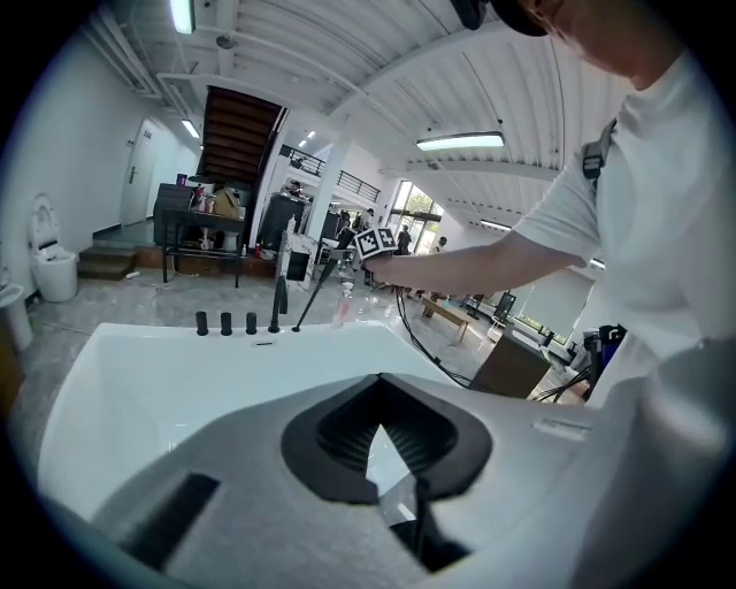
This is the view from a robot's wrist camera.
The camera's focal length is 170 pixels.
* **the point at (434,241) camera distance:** 5.031 m
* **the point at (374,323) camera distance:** 1.120 m
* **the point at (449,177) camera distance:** 3.103 m
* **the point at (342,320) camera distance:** 0.907 m
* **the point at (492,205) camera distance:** 3.492 m
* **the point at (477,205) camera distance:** 3.860 m
